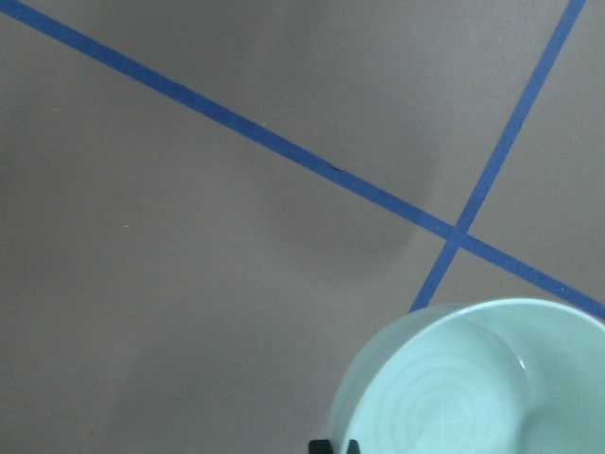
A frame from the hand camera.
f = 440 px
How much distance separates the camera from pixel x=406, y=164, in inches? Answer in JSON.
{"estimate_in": 11}

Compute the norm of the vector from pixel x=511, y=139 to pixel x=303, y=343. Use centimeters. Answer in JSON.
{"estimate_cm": 19}

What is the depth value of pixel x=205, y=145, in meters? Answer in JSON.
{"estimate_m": 0.27}

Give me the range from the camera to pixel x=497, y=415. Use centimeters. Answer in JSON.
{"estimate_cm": 21}

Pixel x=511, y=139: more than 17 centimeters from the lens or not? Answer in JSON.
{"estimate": true}

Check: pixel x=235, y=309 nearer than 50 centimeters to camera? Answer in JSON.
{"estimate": true}

